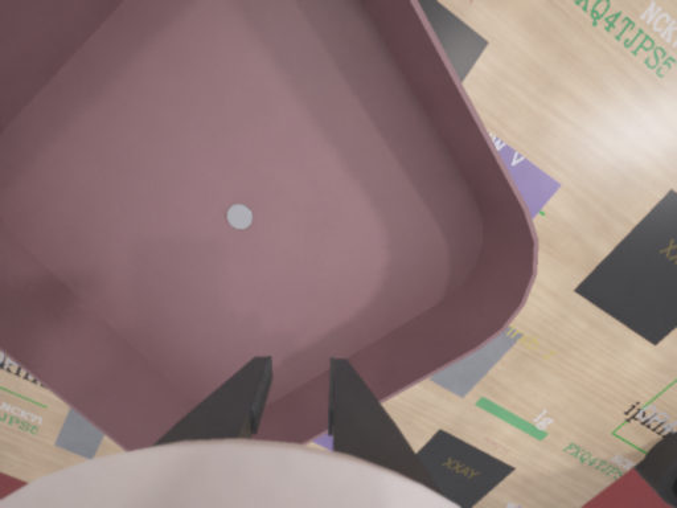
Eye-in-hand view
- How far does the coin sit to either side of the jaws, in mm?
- Left: 60mm.
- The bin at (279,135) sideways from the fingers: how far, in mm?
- Left: 28mm.
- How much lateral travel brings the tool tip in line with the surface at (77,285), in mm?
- Left: 199mm.
